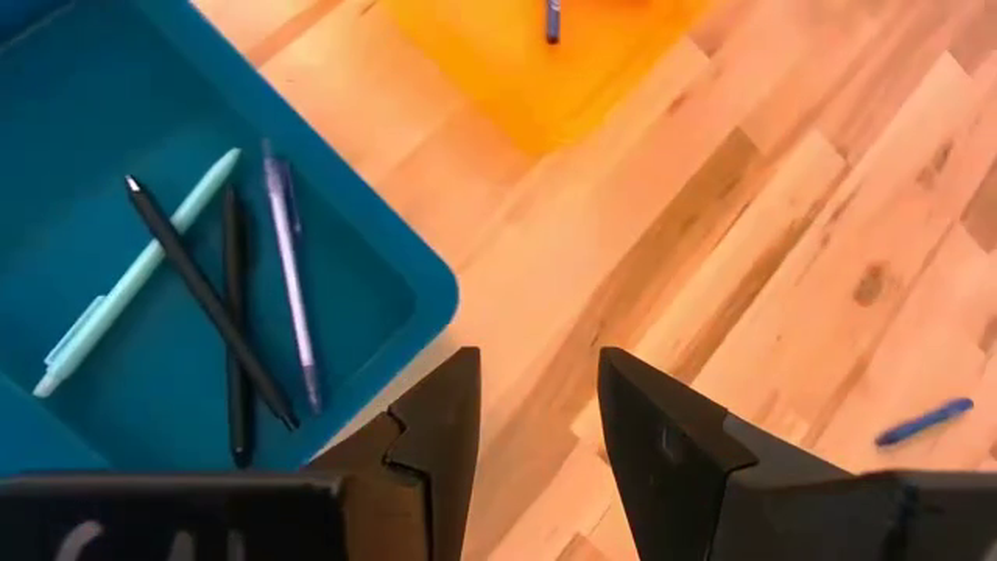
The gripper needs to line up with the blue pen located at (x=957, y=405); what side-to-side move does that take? right 326 mm
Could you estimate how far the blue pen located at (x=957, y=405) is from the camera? 369 mm
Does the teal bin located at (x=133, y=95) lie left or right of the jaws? left
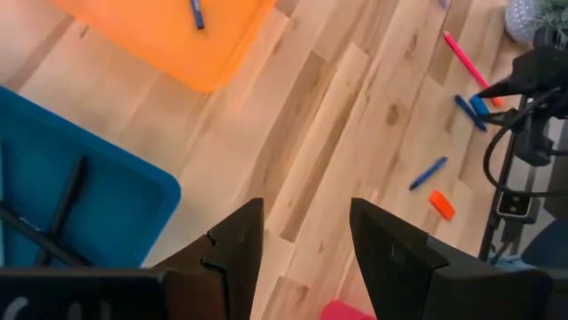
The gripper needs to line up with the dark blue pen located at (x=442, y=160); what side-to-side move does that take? right 235 mm
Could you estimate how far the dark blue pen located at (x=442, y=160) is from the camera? 450 mm
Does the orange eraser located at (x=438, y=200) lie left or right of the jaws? right
